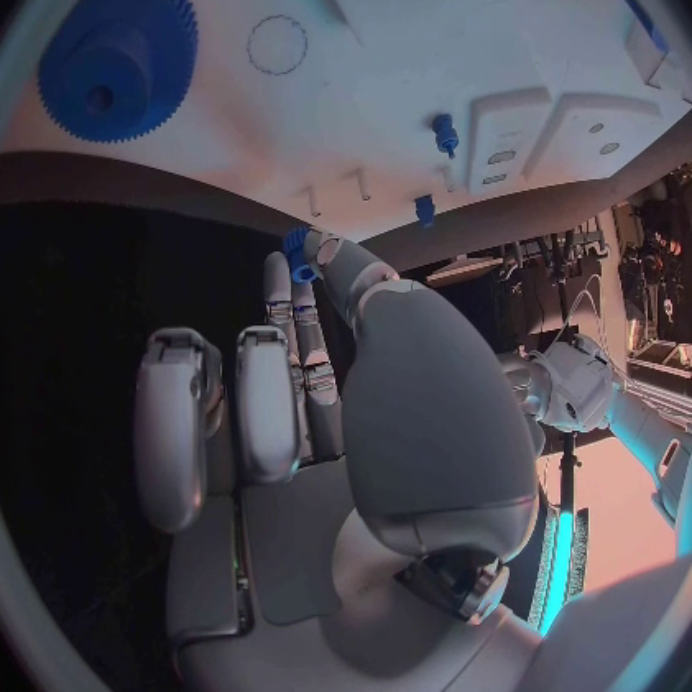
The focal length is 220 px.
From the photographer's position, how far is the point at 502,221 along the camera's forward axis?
0.313 metres

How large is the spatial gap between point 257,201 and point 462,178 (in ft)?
0.624

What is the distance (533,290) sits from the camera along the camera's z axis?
43.40 inches

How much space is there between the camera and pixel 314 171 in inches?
5.47

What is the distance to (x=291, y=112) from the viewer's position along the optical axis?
8.5cm

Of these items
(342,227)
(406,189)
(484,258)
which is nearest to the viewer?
(406,189)

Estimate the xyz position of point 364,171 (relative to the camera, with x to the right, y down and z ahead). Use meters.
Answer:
(0.013, -0.107, 0.150)

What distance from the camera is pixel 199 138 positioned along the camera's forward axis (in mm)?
80

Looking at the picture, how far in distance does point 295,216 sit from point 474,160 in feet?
0.543

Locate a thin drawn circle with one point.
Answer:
(280, 46)

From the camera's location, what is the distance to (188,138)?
0.077m

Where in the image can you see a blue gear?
(117, 51)

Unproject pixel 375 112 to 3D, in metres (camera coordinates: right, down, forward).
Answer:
(0.016, -0.103, 0.095)

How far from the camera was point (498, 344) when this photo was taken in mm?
2038

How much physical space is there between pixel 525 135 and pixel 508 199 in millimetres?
171

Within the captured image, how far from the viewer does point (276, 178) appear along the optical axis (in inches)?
5.33

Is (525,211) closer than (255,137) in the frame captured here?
No

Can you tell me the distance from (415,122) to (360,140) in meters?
0.036

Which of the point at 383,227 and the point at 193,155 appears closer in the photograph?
the point at 193,155
